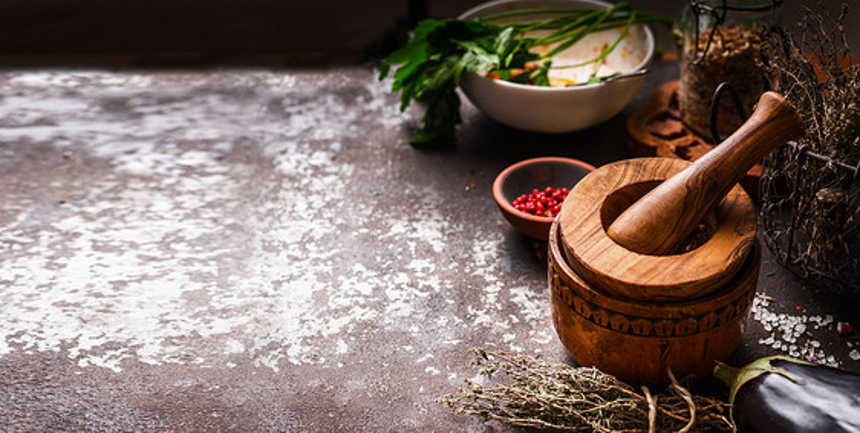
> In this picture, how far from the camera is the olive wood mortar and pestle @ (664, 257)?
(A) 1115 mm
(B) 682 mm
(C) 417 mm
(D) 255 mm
B
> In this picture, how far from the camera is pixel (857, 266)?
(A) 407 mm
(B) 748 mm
B
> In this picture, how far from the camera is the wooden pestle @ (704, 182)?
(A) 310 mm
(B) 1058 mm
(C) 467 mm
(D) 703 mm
D
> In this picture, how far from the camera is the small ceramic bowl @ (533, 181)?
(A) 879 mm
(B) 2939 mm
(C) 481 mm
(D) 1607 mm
A
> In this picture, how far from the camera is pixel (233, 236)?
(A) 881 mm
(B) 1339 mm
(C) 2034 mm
A
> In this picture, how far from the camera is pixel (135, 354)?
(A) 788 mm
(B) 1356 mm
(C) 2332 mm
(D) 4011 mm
A
